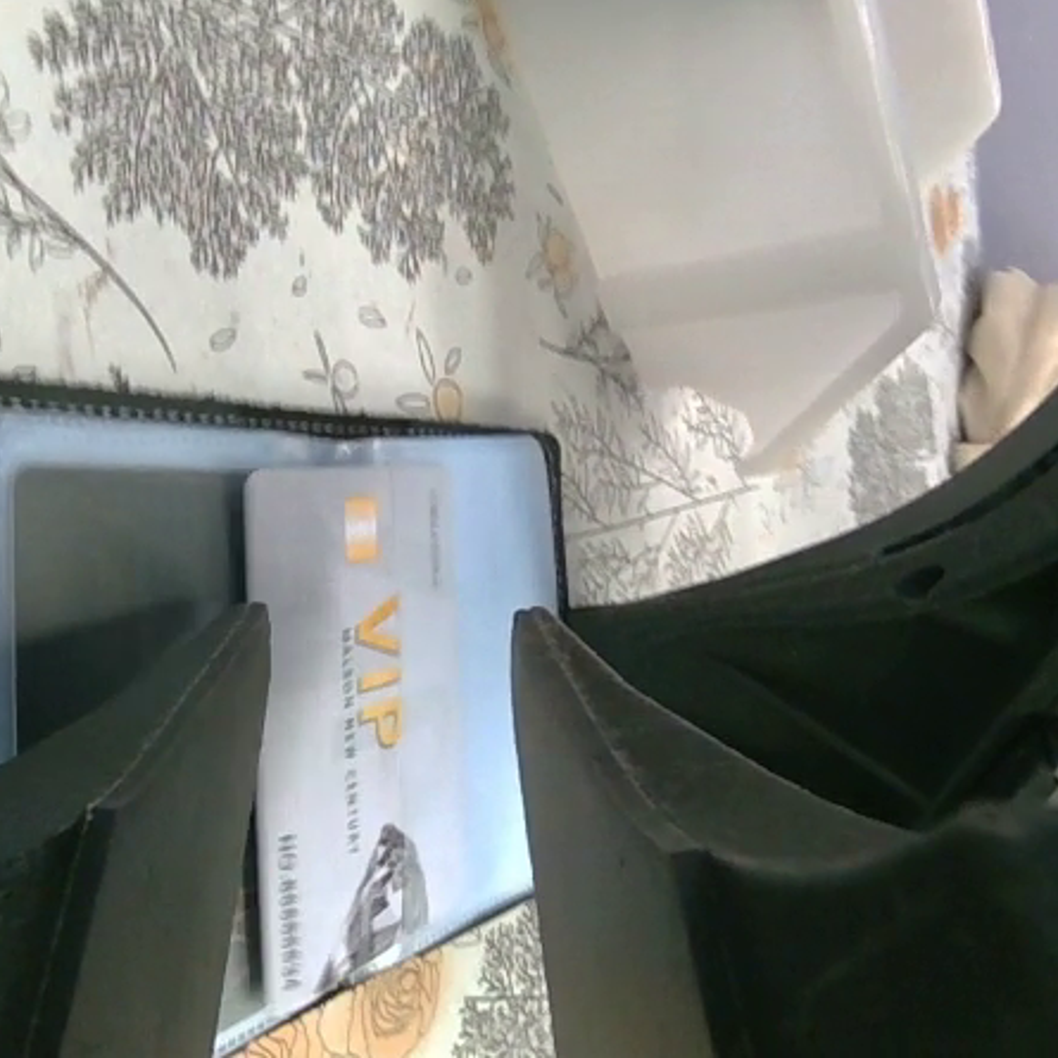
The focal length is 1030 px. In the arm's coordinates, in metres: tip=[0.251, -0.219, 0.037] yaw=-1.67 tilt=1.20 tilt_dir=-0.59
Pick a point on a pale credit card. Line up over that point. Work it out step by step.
Pale credit card: pixel (348, 524)
Going straight down, the gripper lands at: (290, 623)
Error right in the picture ≈ 0.012 m
Error up in the picture ≈ 0.016 m
Picture right, in the arm's axes = (cos(yaw), sin(yaw)) = (cos(-1.67), sin(-1.67)) = (-0.099, -0.995)
Picture up, in the arm's axes = (-sin(yaw), cos(yaw)) = (0.995, -0.099)
Move = error right × picture right + error up × picture up = 0.012 × (-0.099, -0.995) + 0.016 × (0.995, -0.099) = (0.015, -0.014) m
New position = tip + move = (0.251, -0.219) + (0.015, -0.014) = (0.266, -0.233) m
Distance to move = √(0.015² + (-0.014)²) = 0.021 m
Lined up before the move (within 0.02 m)? 0.021 ≥ 0.02, so no
